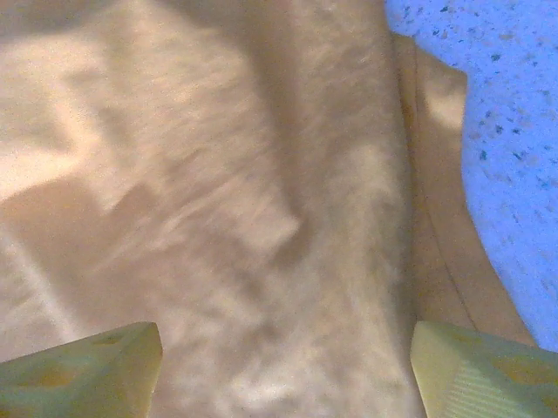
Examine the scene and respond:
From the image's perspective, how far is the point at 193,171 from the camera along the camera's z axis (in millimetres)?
154

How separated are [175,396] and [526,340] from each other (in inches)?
6.09

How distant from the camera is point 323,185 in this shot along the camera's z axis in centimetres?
14.2

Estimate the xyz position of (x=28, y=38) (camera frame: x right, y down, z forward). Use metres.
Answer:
(-0.125, -0.086, 0.168)

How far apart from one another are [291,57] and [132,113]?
0.256 feet

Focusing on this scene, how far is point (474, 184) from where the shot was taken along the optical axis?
0.427 feet

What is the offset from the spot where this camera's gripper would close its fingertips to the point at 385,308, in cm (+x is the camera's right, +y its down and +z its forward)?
(4.2, 0.5, 4.7)

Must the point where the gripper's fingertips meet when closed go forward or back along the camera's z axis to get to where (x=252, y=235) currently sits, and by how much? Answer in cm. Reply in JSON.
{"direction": "forward", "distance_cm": 5.7}

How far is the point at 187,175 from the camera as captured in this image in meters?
0.155

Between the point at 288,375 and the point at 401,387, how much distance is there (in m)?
0.048

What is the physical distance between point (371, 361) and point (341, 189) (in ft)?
0.242

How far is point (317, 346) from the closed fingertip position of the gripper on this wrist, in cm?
6.1

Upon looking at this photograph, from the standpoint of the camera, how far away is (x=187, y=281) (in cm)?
15.9

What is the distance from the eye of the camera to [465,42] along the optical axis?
12.7 centimetres

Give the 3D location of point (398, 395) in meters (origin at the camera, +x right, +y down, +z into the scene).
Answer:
(0.049, 0.077, 0.142)

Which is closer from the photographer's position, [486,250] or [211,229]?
[486,250]

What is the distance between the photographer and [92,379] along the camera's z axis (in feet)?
0.209

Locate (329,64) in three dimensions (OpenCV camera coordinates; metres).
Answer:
(0.020, -0.061, 0.138)

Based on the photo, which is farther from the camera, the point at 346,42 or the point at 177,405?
the point at 177,405

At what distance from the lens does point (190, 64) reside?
15.1 centimetres

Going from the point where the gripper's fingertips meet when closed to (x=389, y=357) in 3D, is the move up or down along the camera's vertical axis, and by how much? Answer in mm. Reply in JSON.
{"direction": "down", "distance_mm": 26}

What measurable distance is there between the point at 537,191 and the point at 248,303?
0.405 ft

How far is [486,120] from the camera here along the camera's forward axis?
0.128 meters

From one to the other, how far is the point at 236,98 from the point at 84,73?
7.9 cm
